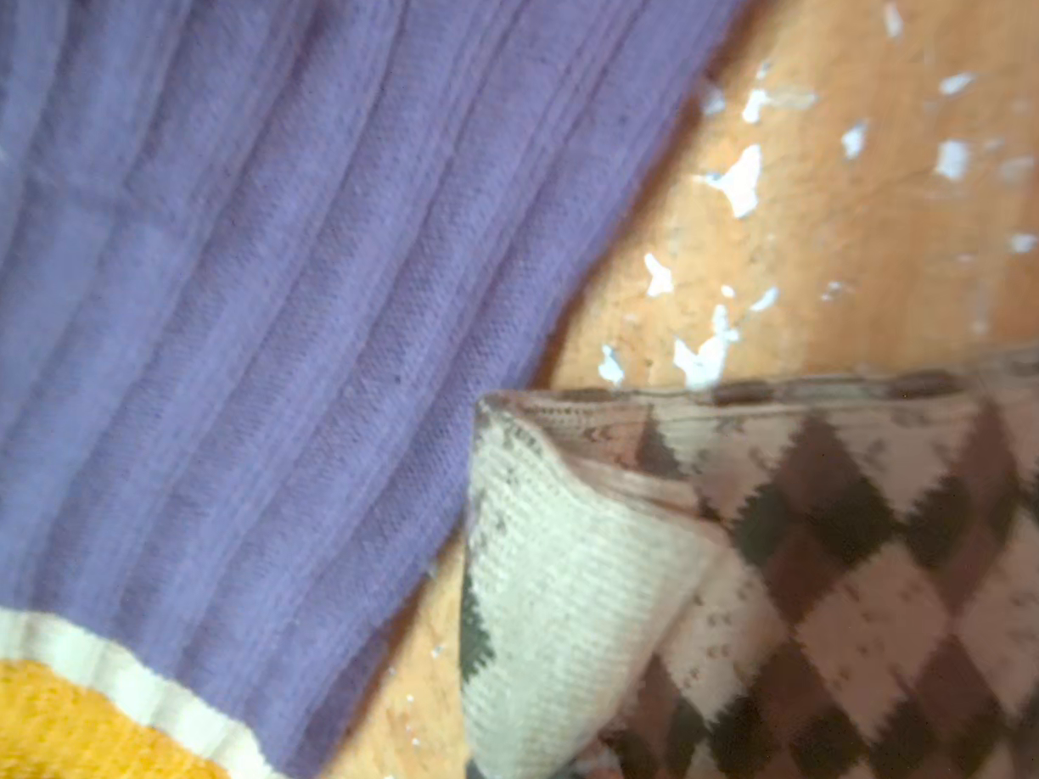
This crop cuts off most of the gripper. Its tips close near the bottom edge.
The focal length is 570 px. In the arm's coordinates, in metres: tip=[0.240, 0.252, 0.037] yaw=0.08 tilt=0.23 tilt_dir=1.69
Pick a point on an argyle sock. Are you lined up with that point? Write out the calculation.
Argyle sock: at (919, 589)
Going straight down, the gripper lands at: (521, 715)
Gap right in the image ≈ 0.073 m
Gap up in the image ≈ 0.023 m
Image right, in the arm's axes = (cos(yaw), sin(yaw)) = (cos(0.08), sin(0.08)) = (0.997, 0.080)
Image up, in the arm's axes = (-sin(yaw), cos(yaw)) = (-0.080, 0.997)
Move = gap right * image right + gap up * image up = 0.073 * (0.997, 0.080) + 0.023 * (-0.080, 0.997) = (0.071, 0.029) m
Goal = tip + move = (0.240, 0.252) + (0.071, 0.029) = (0.311, 0.281) m
Distance to move = sqrt(0.071^2 + 0.029^2) = 0.077 m
Lined up (within 0.02 m)? 0.077 >= 0.02, so no
